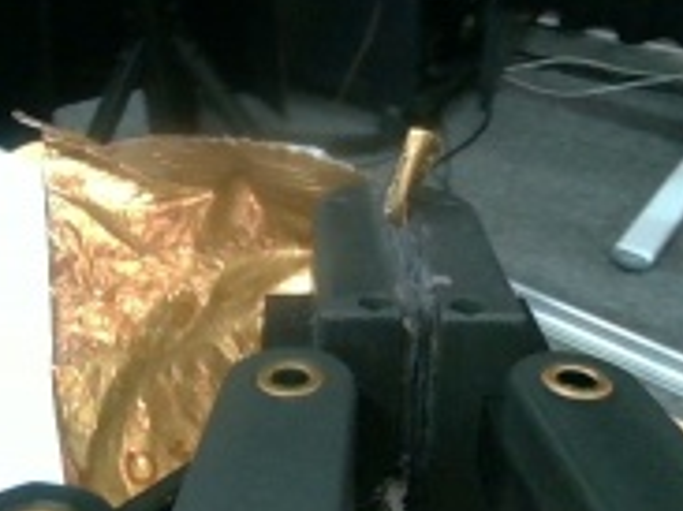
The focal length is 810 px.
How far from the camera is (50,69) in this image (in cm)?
156.9

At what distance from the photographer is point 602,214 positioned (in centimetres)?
161.5

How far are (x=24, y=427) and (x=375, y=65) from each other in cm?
133.8

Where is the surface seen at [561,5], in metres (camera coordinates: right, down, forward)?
(0.595, -0.681, 2.197)

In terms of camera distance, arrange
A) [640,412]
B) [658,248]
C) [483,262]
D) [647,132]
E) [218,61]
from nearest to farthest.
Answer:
1. [640,412]
2. [483,262]
3. [658,248]
4. [218,61]
5. [647,132]

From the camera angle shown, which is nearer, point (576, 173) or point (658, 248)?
point (658, 248)

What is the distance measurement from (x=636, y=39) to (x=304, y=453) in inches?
89.90

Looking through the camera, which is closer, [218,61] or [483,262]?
[483,262]

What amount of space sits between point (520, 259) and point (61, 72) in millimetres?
974

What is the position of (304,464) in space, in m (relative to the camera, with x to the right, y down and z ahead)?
(-0.003, 0.016, 0.063)

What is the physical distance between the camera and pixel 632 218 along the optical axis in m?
1.60

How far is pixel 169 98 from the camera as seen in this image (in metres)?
1.68

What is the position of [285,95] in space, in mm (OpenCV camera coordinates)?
(-119, -337, 1682)

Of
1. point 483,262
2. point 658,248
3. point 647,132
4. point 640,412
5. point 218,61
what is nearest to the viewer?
point 640,412

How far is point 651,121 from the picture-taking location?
187.1 cm

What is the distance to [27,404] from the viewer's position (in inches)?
18.30

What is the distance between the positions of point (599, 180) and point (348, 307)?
1712mm

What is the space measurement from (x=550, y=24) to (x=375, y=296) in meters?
2.33

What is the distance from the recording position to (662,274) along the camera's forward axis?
1478 mm

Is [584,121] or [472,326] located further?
[584,121]

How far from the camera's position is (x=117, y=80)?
5.324 feet

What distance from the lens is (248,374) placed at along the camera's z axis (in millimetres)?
74

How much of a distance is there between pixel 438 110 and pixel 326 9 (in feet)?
1.43
